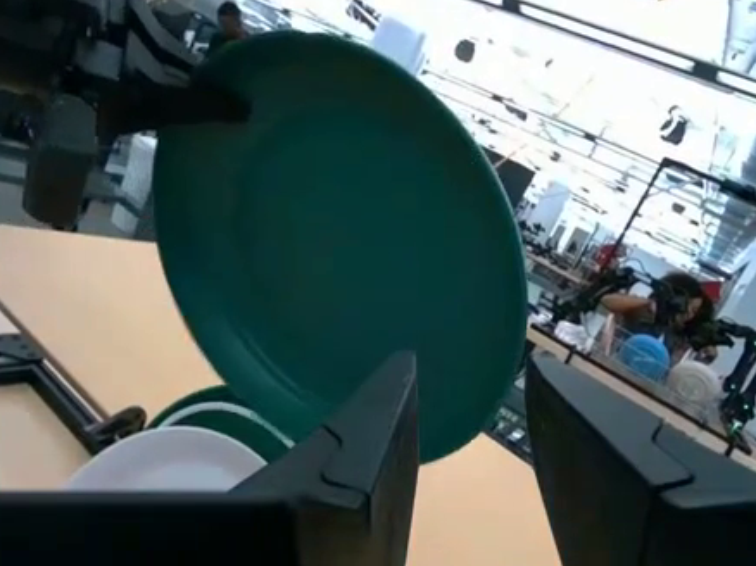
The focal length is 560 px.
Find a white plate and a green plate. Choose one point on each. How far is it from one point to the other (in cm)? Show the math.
White plate: pixel (176, 456), depth ≈ 39.0 cm
Green plate: pixel (340, 254), depth ≈ 35.1 cm
Difference across the image ≈ 18.5 cm
Depth difference = 39.0 - 35.1 = 3.9 cm
Straight-line distance = √(difference across the image² + depth difference²) = √(18.5² + 3.9²) = 18.9 cm
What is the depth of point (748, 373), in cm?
243.4
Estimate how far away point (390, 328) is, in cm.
34.7
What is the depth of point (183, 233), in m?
0.38
